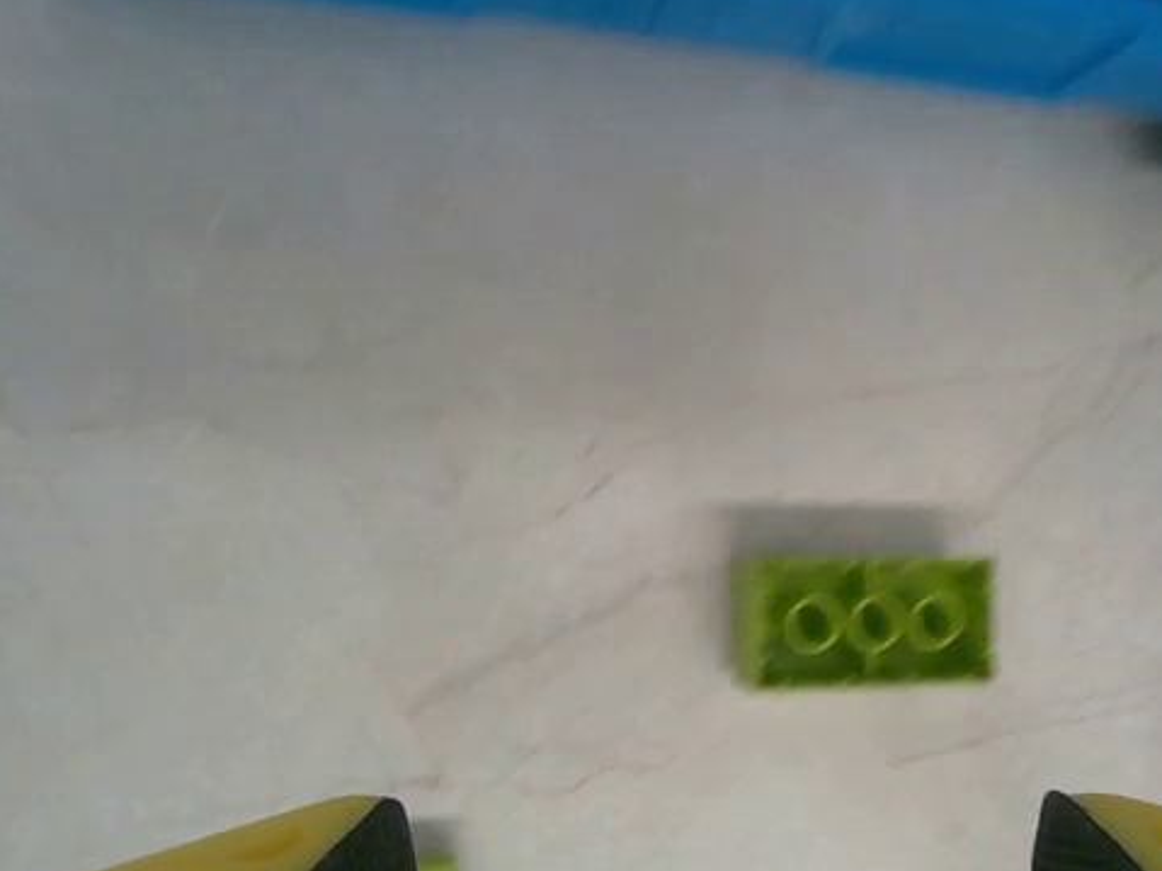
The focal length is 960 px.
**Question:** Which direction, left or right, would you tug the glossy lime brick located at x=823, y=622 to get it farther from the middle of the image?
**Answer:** Right.

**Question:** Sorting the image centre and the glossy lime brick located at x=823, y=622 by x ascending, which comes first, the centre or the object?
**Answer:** The centre.

